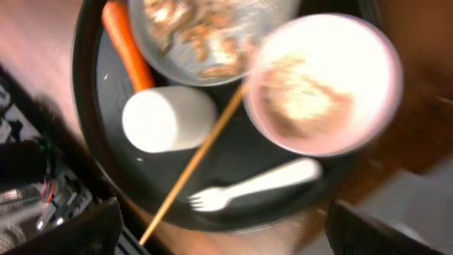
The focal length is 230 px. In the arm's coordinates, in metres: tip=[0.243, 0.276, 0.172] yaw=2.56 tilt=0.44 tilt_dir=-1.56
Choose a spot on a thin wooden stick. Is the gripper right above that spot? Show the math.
Thin wooden stick: pixel (236, 99)
Where the gripper would land: (265, 147)
Offset right in the image ≈ -0.034 m
Offset up in the image ≈ 0.055 m
Image right, in the arm's axes = (cos(yaw), sin(yaw)) = (cos(2.56), sin(2.56)) = (-0.836, 0.549)
Image up, in the arm's axes = (-sin(yaw), cos(yaw)) = (-0.549, -0.836)
Move = offset right × image right + offset up × image up = -0.034 × (-0.836, 0.549) + 0.055 × (-0.549, -0.836) = (-0.002, -0.065) m
Goal = tip + move = (0.243, 0.276) + (-0.002, -0.065) = (0.241, 0.211) m
Length of the move = √((-0.002)² + (-0.065)²) = 0.065 m
Lined up (within 0.02 m)? 0.065 ≥ 0.02, so no
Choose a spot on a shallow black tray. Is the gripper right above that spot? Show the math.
Shallow black tray: pixel (144, 173)
Where the gripper would land: (265, 147)
Offset right in the image ≈ -0.165 m
Offset up in the image ≈ -0.044 m
Image right, in the arm's axes = (cos(yaw), sin(yaw)) = (cos(2.56), sin(2.56)) = (-0.836, 0.549)
Image up, in the arm's axes = (-sin(yaw), cos(yaw)) = (-0.549, -0.836)
Move = offset right × image right + offset up × image up = -0.165 × (-0.836, 0.549) + (-0.044) × (-0.549, -0.836) = (0.162, -0.054) m
Goal = tip + move = (0.243, 0.276) + (0.162, -0.054) = (0.405, 0.222) m
Length of the move = √(0.162² + (-0.054)²) = 0.171 m
Lined up (within 0.02 m)? 0.171 ≥ 0.02, so no
